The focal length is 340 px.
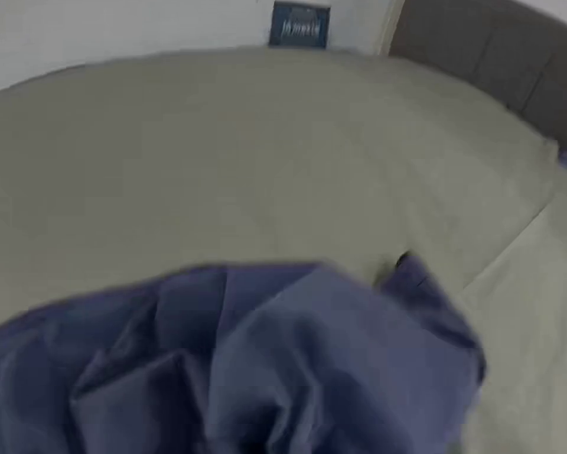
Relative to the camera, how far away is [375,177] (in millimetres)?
316

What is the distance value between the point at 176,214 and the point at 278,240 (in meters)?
0.08

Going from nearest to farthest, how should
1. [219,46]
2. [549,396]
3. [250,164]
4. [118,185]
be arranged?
[549,396] < [118,185] < [250,164] < [219,46]

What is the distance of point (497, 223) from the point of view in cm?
30.2

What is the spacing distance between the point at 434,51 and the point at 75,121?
84.0 centimetres

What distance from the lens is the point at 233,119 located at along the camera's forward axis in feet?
1.23

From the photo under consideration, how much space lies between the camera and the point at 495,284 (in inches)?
9.26

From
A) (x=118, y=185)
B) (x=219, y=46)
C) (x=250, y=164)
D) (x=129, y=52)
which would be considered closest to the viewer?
(x=118, y=185)

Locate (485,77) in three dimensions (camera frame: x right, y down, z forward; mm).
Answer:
(460, -382, 666)

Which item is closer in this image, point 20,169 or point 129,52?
point 20,169

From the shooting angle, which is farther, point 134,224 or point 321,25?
point 321,25

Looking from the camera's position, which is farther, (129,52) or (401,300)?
(129,52)

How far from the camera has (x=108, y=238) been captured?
0.21 meters

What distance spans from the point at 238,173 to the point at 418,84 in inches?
21.91

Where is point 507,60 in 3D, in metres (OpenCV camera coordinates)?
(0.488, -0.414, 0.606)

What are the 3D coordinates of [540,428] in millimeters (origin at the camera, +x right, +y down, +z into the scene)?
(171, 119, 147)

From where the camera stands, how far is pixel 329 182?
11.58 inches

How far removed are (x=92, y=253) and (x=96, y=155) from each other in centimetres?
13.9

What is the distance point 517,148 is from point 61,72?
0.87 meters

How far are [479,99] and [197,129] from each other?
0.62 meters

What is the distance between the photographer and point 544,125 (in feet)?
1.83

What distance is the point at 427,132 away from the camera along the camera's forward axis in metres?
0.44

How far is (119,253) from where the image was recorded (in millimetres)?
201
